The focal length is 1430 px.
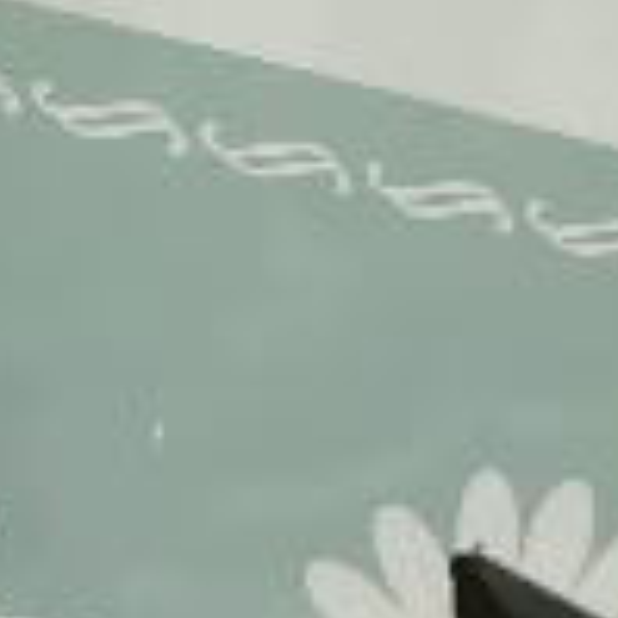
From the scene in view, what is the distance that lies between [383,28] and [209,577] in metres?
0.130

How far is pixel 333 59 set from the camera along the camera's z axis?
0.999 feet

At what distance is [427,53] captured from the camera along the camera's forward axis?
0.307 m

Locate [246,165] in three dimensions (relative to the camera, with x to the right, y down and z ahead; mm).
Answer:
(-13, -31, 308)

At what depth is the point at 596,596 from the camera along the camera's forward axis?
0.343 metres

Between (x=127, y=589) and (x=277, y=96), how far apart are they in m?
0.118

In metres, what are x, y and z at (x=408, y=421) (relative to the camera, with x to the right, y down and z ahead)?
(0.022, 0.025, 0.327)

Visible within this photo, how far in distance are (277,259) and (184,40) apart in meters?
0.051

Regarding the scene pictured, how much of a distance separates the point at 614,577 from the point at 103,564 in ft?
0.393

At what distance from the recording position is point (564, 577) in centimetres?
34.1

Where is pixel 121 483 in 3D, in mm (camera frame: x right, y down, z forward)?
(-42, 40, 322)

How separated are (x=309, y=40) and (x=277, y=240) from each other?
4.3 centimetres

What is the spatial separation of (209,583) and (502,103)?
0.127 meters

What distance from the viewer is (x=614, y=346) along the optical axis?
0.329 metres

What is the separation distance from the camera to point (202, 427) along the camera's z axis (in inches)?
12.63

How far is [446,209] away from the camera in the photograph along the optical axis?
31.6 centimetres

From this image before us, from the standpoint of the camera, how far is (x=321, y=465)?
0.326 m

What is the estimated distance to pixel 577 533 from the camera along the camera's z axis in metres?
0.339
